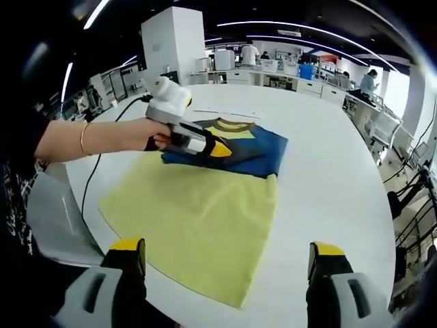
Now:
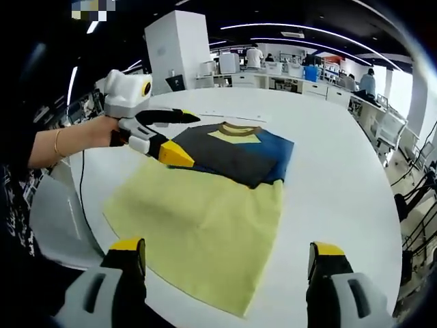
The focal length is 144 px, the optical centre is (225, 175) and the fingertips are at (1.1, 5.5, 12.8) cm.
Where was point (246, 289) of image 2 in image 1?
[242, 280]
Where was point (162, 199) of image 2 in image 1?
[159, 193]
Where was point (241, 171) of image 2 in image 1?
[235, 166]
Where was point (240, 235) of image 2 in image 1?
[235, 228]
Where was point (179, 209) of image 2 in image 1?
[176, 203]
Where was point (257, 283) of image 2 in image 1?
[253, 274]
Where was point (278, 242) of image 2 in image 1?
[273, 235]
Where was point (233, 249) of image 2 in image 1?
[229, 242]
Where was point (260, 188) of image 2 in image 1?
[254, 182]
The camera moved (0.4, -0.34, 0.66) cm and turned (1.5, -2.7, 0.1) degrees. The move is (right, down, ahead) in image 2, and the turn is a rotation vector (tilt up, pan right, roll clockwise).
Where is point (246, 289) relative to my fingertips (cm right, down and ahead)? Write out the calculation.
Match in image 1: (242, 280)
Lens distortion: too large to triangulate
Depth by eye ≈ 14.1 cm
Right of the camera ≈ 2.7 cm
Down from the camera ≈ 14.6 cm
From the fingertips = (right, down, depth) − fingertips = (2.7, 14.6, 14.1) − (1.1, 5.5, 12.8) = (1.6, 9.1, 1.3) cm
Between the fingers? no
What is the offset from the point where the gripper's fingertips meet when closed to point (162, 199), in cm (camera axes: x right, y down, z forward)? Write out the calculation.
Match in image 1: (159, 193)
Lens distortion: small
Without the rotation = (159, 193) rotated by (-1.5, 2.7, -0.1) degrees = (167, 197)
Disparity in x = 167 − 162 = 5 px, too small to triangulate
Depth by eye ≈ 26.3 cm
Right of the camera ≈ -12.3 cm
Down from the camera ≈ 4.8 cm
From the fingertips = (right, down, depth) − fingertips = (-12.3, 4.8, 26.3) − (1.1, 5.5, 12.8) = (-13.4, -0.7, 13.5) cm
Between the fingers? no
